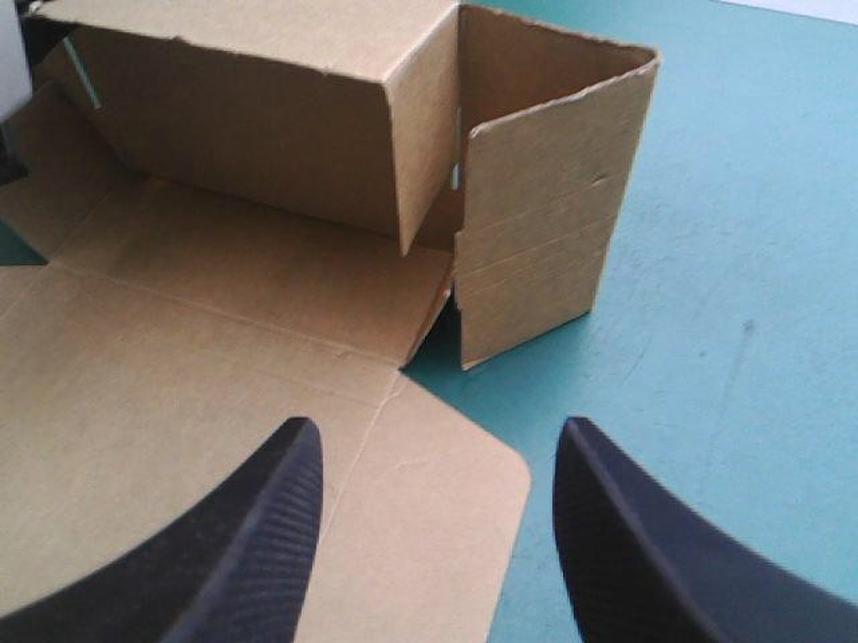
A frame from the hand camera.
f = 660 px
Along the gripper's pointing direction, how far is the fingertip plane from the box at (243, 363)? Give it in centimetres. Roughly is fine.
28
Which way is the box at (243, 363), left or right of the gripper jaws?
left
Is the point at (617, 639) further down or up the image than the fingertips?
down
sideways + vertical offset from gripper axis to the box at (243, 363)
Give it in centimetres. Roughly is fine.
left by 12 and down by 12
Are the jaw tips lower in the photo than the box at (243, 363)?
yes
